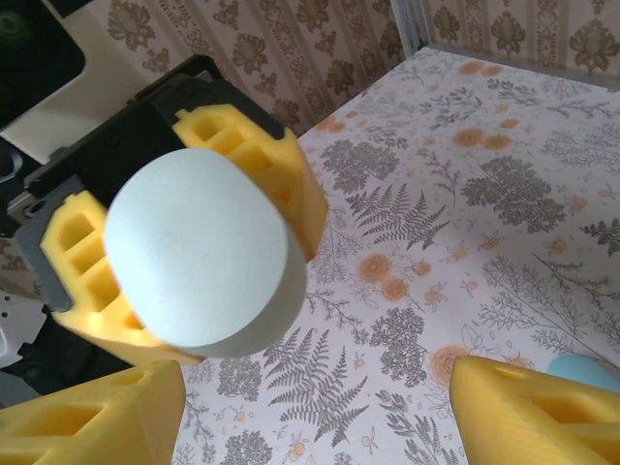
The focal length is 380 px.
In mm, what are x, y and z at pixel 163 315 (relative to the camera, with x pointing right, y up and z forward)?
(-32, -18, 80)

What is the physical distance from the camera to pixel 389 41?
2.581 feet

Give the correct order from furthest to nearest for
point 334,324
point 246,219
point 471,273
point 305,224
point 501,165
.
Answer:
point 501,165 > point 334,324 > point 471,273 > point 305,224 > point 246,219

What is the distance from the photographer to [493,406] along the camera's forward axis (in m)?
0.07

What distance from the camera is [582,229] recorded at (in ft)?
1.24

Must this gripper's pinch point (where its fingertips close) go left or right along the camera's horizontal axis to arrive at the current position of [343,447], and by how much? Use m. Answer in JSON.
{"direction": "right", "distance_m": 0.027}

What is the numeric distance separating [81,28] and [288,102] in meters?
0.67

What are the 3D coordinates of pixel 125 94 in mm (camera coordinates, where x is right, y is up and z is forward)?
(-69, 50, 137)

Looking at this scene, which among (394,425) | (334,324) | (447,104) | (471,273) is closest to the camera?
(394,425)

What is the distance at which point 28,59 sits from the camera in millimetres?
109

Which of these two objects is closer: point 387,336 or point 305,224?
point 305,224

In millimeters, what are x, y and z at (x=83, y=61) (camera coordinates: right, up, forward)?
(-74, 55, 120)

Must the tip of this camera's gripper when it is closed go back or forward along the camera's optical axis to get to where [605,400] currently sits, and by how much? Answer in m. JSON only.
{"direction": "back", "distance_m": 0.026}

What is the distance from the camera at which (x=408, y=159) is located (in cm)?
55.4

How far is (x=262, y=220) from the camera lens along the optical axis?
84 mm

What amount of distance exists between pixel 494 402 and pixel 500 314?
32.4 cm

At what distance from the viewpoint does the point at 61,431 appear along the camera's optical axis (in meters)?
0.07

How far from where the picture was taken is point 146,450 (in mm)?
75

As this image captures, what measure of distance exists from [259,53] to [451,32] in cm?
37.0

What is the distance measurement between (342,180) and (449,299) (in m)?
0.26

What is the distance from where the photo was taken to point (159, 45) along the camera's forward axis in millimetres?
610

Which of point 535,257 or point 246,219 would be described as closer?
point 246,219

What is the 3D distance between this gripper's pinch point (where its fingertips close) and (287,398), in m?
0.34

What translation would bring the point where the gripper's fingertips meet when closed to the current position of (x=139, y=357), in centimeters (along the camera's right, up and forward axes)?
(-4.7, 0.2, 0.7)

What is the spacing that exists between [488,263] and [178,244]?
1.249 ft

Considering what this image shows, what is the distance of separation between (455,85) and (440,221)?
289 mm

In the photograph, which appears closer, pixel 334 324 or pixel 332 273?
pixel 334 324
